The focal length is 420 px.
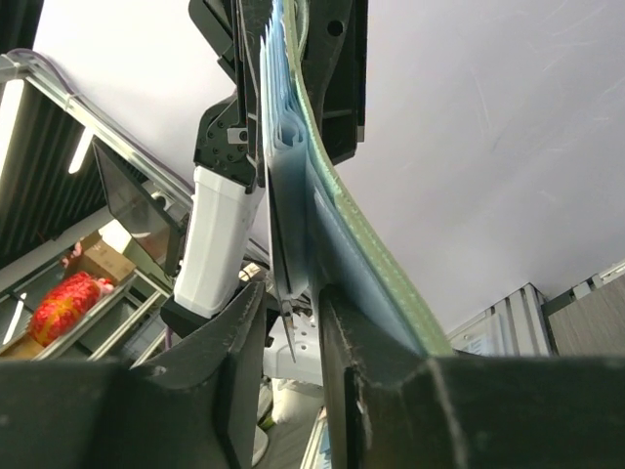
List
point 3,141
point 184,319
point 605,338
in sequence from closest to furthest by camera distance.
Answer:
1. point 184,319
2. point 605,338
3. point 3,141

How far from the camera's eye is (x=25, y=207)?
11.485 ft

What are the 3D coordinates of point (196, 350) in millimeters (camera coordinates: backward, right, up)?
(-84, -23, -23)

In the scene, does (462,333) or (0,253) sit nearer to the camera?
(462,333)

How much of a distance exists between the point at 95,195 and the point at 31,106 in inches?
67.86

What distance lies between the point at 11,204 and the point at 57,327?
107.0cm

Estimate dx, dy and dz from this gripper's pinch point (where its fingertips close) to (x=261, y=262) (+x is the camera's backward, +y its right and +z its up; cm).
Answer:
(-66.2, -9.1, -3.4)

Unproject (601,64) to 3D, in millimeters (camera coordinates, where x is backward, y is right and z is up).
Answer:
(-534, 358, 210)

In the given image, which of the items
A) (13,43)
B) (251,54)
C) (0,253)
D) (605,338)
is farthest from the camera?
(0,253)

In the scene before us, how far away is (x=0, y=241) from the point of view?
11.556ft

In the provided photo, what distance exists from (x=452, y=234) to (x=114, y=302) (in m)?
3.983

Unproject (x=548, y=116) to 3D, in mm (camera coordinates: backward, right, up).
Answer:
(-578, 318, 158)

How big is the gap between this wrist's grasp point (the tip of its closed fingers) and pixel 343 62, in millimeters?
130

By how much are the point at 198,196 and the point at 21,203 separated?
3.840 meters

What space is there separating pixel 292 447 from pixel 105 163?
9.466 feet

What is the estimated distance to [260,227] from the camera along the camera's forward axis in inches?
30.90

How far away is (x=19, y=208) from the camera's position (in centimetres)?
344.4

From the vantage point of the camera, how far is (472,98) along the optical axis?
23.33 inches

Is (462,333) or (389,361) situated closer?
(389,361)

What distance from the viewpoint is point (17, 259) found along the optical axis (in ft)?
12.888

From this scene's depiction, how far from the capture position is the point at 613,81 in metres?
0.539

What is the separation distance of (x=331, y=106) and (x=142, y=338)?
4246 millimetres

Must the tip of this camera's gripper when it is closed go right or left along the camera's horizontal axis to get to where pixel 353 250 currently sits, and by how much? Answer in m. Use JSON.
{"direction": "right", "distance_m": 0.019}

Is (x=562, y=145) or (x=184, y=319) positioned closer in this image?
(x=184, y=319)

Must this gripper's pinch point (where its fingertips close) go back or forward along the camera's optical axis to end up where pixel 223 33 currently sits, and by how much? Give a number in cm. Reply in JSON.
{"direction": "forward", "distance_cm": 15.8}

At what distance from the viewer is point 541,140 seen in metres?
0.594

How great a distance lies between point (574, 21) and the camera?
51.9cm
